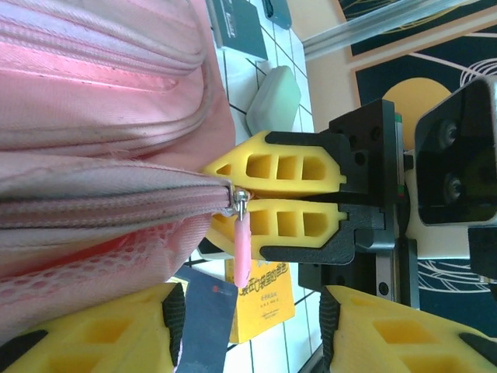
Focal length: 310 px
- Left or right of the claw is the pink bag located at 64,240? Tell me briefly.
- Left!
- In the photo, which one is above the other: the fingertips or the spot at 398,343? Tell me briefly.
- In the photo, the fingertips are above the spot at 398,343.
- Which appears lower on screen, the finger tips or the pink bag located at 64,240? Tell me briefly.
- In the 2D image, the finger tips appear lower than the pink bag located at 64,240.
